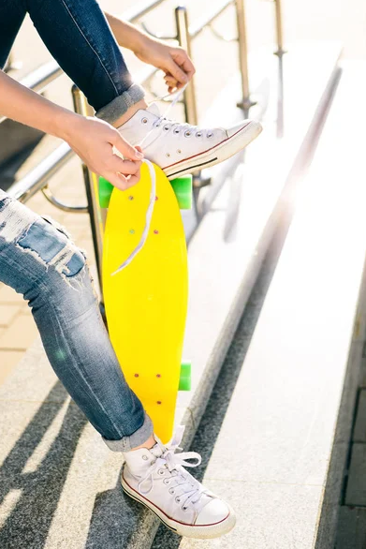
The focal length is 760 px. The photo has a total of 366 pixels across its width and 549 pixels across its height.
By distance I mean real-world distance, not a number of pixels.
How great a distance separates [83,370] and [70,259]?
0.74ft

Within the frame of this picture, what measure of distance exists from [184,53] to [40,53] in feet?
19.0

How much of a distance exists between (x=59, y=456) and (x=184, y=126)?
2.88 feet

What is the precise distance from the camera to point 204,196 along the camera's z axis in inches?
130

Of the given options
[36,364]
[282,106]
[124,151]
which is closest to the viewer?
[124,151]

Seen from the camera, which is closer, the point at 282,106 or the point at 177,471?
the point at 177,471

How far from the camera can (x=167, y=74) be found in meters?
1.98

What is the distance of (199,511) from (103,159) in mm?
770

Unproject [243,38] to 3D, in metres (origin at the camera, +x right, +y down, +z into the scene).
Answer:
(0.32, -1.25, 4.02)

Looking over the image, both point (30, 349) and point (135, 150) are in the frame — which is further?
point (30, 349)

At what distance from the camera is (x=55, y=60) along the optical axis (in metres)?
1.79

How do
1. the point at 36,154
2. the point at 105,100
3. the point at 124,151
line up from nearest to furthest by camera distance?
the point at 124,151 < the point at 105,100 < the point at 36,154

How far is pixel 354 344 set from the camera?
2675 mm

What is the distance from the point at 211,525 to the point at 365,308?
5.89 feet

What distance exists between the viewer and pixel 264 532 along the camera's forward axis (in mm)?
1738

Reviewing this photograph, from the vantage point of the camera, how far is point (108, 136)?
1393 mm

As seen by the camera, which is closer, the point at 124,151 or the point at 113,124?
the point at 124,151

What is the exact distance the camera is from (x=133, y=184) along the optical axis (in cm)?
150

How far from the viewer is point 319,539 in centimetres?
179

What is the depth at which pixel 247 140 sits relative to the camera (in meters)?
1.83

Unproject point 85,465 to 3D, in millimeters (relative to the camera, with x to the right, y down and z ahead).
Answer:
(-240, 470, 1872)

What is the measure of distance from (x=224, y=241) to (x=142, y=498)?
1.41 m

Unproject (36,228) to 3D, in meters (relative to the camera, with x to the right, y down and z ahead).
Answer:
(-0.27, -0.08, 1.38)
